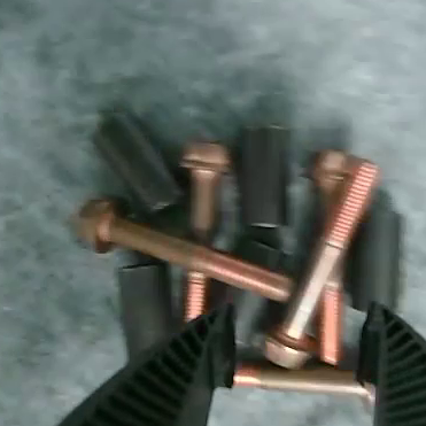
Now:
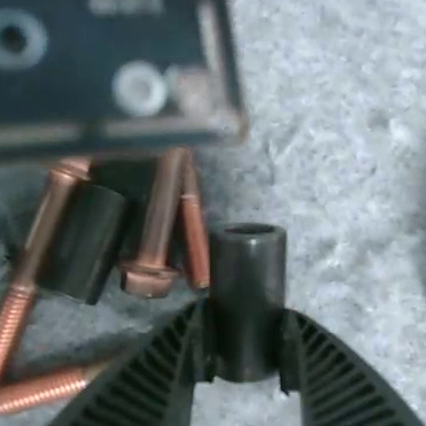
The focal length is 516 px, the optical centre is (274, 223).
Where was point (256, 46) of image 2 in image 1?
out of view
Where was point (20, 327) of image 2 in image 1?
hidden
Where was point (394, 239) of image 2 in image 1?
out of view
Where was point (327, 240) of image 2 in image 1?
out of view
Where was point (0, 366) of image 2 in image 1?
hidden
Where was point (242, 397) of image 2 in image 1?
out of view
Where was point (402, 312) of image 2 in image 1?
out of view
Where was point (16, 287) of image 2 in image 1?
hidden
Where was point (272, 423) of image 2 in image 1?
out of view
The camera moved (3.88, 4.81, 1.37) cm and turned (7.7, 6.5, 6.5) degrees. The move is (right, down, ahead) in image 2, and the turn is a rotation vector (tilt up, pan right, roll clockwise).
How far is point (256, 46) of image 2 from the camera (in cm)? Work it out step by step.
In image 1: out of view, so can't triangulate
Depth by eye ≈ 18.3 cm
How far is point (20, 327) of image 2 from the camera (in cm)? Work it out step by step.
In image 1: hidden, so can't triangulate
Depth by eye ≈ 15.4 cm
